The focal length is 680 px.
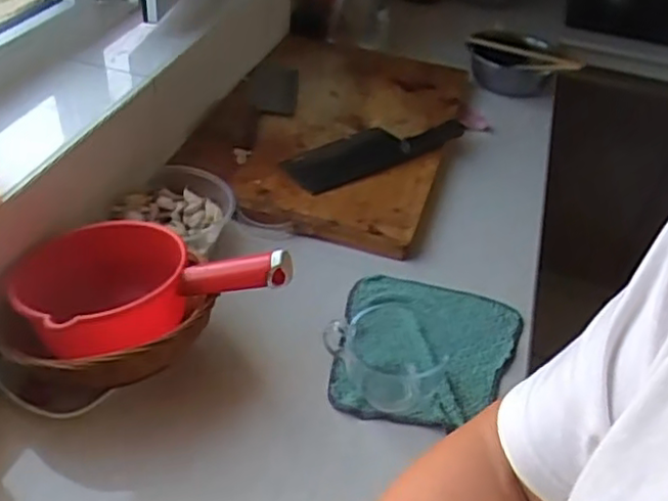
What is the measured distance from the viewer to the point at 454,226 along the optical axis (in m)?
1.074

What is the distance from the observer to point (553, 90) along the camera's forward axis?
1.347 m

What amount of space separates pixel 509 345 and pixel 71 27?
2.416 feet

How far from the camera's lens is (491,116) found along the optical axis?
1.252 meters

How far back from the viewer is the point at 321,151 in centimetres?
107.1

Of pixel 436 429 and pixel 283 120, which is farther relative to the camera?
pixel 283 120

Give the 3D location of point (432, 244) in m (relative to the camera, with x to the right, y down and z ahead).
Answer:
(0.141, -0.008, 0.976)

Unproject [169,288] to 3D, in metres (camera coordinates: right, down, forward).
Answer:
(-0.161, 0.037, 0.665)

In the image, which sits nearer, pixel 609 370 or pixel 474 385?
pixel 609 370

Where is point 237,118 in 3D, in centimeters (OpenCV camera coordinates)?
(-15.5, -21.4, 109.7)

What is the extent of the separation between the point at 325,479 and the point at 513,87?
934 mm

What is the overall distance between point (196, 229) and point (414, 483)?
23.01 inches

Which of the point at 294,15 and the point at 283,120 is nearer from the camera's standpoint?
the point at 283,120

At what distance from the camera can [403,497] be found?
367 millimetres

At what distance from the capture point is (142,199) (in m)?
0.901

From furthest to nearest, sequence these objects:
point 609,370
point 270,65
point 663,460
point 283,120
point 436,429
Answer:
point 270,65
point 283,120
point 436,429
point 609,370
point 663,460

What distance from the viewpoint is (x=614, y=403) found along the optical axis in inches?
11.54

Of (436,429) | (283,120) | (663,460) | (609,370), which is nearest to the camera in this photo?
(663,460)

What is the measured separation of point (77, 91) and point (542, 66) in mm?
881

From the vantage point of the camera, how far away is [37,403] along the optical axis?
67.6 cm

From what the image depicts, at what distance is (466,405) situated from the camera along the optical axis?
0.738 metres

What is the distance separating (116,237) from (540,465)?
554 millimetres

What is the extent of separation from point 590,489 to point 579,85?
4.021ft
